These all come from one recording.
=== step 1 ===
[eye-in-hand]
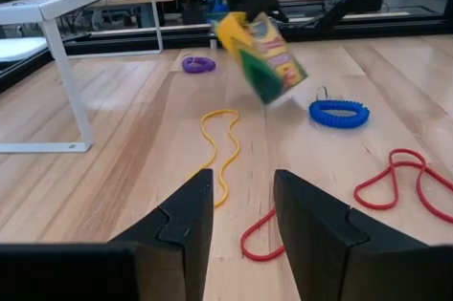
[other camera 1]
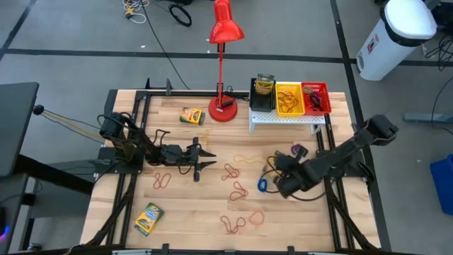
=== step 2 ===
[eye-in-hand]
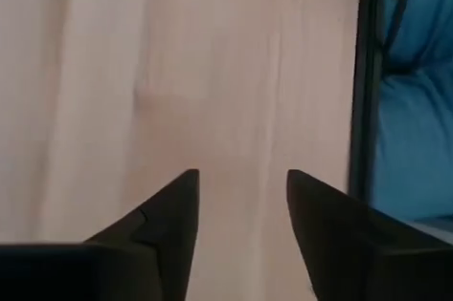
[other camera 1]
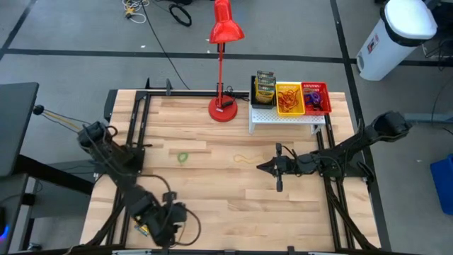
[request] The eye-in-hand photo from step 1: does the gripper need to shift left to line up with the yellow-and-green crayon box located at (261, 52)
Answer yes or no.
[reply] No
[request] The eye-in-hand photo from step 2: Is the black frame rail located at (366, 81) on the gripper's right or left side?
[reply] Right, as far as I can tell.
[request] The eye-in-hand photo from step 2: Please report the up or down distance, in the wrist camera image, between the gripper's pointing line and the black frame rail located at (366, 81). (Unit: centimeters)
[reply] Roughly 1.4 cm up.
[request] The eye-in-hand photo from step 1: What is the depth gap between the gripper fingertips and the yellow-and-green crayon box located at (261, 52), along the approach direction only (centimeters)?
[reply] Around 22.8 cm forward.
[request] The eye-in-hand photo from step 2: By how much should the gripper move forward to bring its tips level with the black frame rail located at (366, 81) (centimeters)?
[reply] Estimated 12.3 cm.
